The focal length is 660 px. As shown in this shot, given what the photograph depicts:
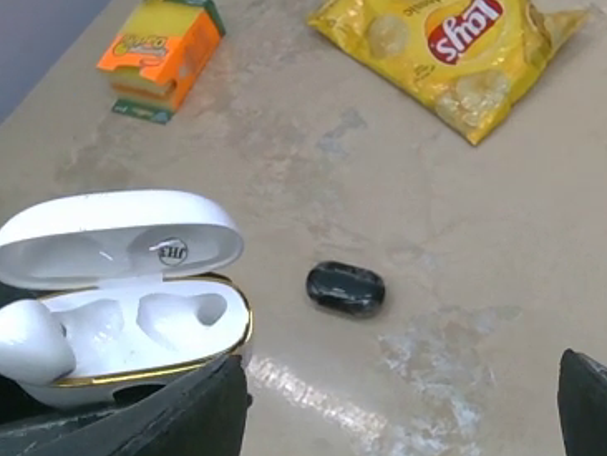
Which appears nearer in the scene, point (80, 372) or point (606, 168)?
point (80, 372)

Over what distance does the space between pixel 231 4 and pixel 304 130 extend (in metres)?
0.208

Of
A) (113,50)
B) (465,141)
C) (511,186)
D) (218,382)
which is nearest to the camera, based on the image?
(218,382)

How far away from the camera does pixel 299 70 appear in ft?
2.268

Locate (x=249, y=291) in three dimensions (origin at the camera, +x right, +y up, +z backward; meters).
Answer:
(-0.045, -0.055, -0.574)

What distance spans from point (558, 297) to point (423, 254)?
0.386 ft

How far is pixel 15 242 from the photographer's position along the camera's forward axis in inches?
5.71

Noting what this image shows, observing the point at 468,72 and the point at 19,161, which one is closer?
the point at 468,72

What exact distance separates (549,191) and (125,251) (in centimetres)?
47.4

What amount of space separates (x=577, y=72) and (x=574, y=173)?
11.7 cm

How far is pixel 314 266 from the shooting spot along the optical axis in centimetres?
57.0

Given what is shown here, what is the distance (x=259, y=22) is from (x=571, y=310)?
0.458 m

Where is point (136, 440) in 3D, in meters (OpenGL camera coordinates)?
(-0.024, -0.030, -0.095)

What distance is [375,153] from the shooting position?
615 mm

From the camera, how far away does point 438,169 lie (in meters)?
0.589

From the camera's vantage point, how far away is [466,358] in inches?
19.43

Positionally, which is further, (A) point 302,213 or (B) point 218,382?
(A) point 302,213

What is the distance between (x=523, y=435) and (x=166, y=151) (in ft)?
1.418

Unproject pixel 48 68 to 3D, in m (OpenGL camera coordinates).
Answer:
(-0.286, 0.179, -0.814)

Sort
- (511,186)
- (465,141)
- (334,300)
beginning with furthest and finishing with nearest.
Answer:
1. (465,141)
2. (511,186)
3. (334,300)

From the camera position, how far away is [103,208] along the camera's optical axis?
14.8 cm

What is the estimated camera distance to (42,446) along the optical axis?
9.5 cm

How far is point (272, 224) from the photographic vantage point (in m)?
0.603
